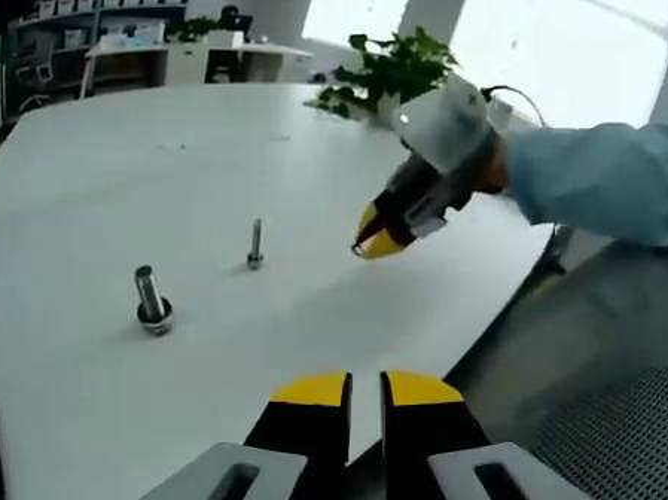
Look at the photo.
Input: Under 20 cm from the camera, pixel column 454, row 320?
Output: No.
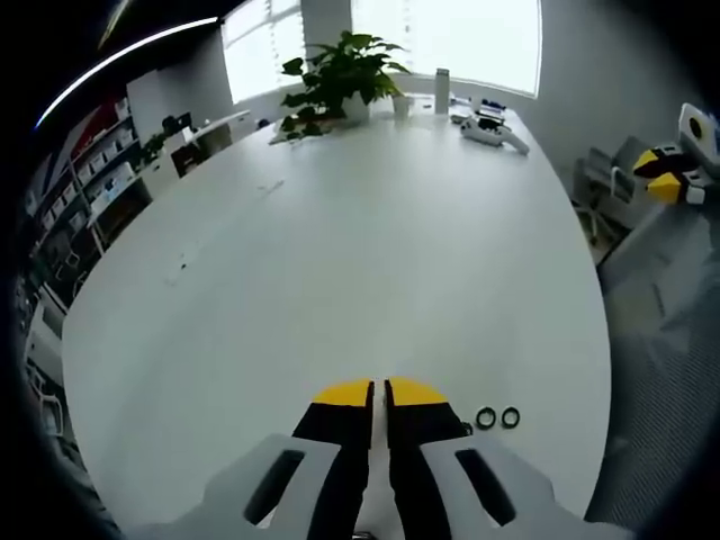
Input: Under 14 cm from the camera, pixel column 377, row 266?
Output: No.
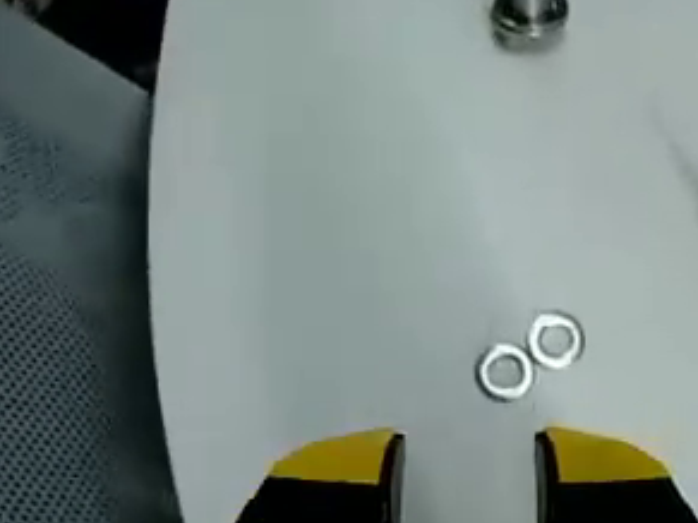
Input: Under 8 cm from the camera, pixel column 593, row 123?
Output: No.
